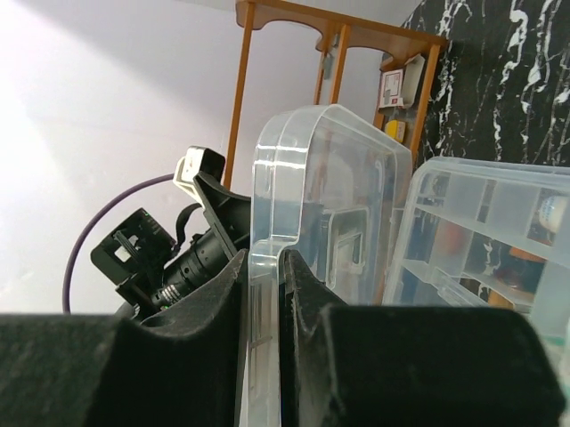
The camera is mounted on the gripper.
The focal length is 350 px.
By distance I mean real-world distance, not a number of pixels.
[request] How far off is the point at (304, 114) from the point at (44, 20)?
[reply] 32.5 inches
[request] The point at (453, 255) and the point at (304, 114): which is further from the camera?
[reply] the point at (453, 255)
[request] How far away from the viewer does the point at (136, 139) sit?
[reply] 28.5 inches
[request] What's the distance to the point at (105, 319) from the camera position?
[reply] 1.3 inches
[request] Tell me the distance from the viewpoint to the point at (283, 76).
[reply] 30.2 inches
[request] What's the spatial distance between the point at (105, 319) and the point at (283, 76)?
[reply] 31.5 inches
